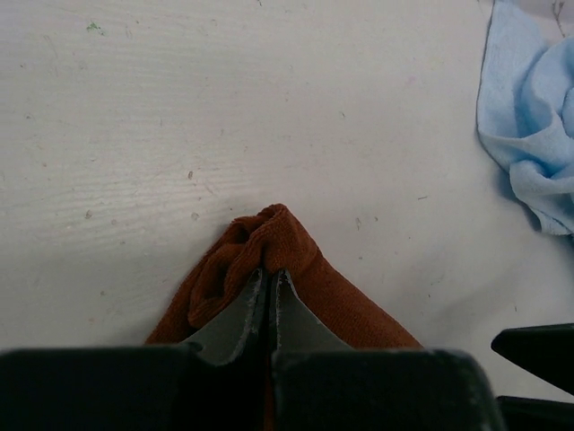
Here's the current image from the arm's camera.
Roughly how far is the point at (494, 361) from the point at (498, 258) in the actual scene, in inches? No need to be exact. approximately 3 in
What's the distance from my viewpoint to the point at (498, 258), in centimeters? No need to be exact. approximately 28 cm
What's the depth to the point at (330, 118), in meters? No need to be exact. approximately 0.20 m
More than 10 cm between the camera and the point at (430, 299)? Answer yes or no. yes
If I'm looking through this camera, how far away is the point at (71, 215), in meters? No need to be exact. approximately 0.13 m
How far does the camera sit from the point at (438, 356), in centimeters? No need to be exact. approximately 3 cm
